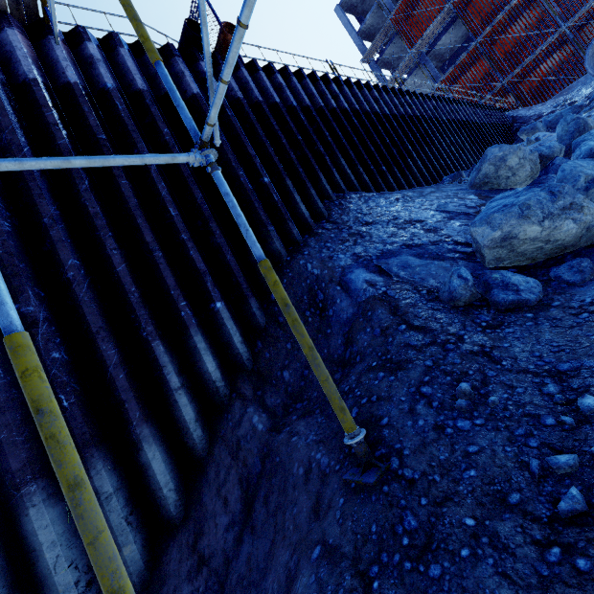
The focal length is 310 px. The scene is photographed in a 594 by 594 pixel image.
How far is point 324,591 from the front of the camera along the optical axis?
174 centimetres

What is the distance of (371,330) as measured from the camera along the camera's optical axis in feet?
11.7

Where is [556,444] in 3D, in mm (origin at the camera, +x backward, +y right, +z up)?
(-1660, 1409, -800)

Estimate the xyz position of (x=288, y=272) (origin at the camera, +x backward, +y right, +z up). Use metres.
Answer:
(-5.14, -0.14, 0.41)

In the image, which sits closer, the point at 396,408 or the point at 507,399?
the point at 507,399

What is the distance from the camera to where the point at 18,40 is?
14.6ft

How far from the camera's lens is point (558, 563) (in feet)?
3.96

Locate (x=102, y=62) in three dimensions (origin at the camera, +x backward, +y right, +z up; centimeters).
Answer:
(-503, -318, 382)

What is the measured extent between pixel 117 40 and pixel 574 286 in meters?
7.61

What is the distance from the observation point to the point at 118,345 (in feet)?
12.1

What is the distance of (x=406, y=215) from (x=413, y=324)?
10.3 ft

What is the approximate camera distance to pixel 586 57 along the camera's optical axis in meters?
13.9

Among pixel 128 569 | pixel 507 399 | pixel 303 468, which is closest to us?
pixel 507 399

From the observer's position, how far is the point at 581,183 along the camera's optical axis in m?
4.48

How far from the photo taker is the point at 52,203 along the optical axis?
389 centimetres

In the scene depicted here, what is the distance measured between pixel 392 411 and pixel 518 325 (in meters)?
1.38

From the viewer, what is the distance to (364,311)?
3.86m

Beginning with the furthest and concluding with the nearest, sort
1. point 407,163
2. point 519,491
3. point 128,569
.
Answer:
point 407,163
point 128,569
point 519,491

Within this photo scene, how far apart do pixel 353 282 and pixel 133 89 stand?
495cm

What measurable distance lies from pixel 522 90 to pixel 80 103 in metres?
32.6

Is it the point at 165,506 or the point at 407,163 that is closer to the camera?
the point at 165,506

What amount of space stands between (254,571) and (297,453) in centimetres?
95

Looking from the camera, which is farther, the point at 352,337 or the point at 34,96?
the point at 34,96
